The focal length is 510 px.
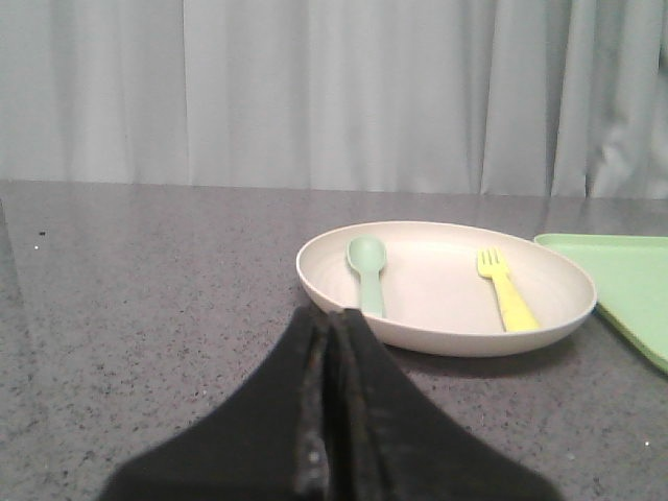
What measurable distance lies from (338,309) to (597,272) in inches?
10.77

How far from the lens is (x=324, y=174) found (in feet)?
2.553

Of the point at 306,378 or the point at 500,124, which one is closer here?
the point at 306,378

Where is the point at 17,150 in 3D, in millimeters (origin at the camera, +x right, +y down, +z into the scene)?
(-476, -115, 773)

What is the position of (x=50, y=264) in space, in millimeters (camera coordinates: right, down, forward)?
(-256, 34, 465)

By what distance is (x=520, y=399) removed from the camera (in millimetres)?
291

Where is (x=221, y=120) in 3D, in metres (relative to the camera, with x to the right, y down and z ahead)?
(-0.166, -0.157, 0.752)

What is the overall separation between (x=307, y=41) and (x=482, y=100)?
0.265 m

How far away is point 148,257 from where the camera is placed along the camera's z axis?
48.9 cm

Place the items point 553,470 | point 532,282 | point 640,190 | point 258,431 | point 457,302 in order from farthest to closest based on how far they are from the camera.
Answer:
1. point 640,190
2. point 532,282
3. point 457,302
4. point 553,470
5. point 258,431

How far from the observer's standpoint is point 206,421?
72 millimetres

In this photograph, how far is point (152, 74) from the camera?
2.409 ft

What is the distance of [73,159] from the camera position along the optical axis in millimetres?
774

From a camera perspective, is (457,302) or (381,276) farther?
(381,276)

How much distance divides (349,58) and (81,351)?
0.544m

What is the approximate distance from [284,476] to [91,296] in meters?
0.394

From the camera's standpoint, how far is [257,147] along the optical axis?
0.765 meters

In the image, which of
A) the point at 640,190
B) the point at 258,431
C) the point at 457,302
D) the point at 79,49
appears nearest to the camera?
the point at 258,431

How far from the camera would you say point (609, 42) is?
735 millimetres

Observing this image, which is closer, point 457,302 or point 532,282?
point 457,302

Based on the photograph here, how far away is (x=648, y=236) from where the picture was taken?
0.596 meters

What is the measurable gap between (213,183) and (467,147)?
0.385 m

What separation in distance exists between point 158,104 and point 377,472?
760mm
